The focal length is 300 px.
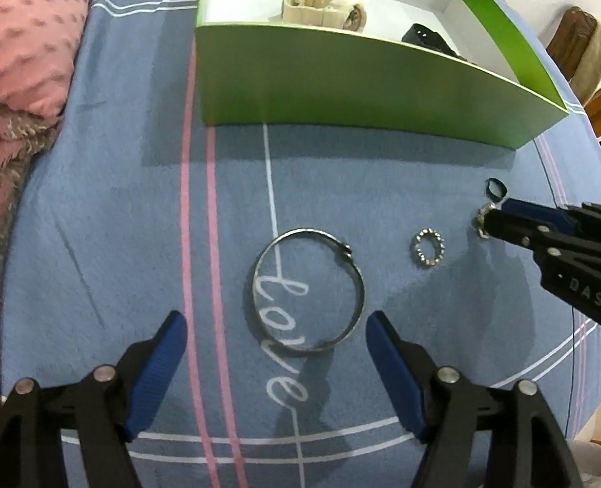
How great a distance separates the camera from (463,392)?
66mm

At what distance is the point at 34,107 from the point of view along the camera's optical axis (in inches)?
4.38

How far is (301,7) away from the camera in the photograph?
0.158 metres

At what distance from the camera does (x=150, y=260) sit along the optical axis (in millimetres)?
134

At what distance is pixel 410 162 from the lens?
18.3 centimetres

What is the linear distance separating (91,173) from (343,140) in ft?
0.491

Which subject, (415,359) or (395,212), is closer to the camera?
(415,359)

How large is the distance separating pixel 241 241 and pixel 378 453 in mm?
141

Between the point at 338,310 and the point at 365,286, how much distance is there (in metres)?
0.020

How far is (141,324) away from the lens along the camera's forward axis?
0.412 feet

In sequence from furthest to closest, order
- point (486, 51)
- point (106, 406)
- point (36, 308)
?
point (486, 51) → point (36, 308) → point (106, 406)

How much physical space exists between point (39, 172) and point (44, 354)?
4.16 inches

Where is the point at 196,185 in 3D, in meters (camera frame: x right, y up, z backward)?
(-0.054, 0.031, -0.147)

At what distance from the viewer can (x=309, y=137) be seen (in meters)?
0.169

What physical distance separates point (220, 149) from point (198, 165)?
16 millimetres

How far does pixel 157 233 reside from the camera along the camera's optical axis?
13.7cm

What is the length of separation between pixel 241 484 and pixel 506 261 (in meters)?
0.224

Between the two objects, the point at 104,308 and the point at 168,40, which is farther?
the point at 168,40

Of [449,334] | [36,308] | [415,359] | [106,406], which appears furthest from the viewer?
[449,334]

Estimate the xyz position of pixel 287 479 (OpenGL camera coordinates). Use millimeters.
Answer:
(-3, -124, -122)

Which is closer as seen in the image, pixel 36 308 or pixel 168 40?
pixel 36 308

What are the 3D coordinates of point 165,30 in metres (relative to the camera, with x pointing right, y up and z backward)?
(-0.099, 0.163, -0.168)

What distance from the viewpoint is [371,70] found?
126 mm
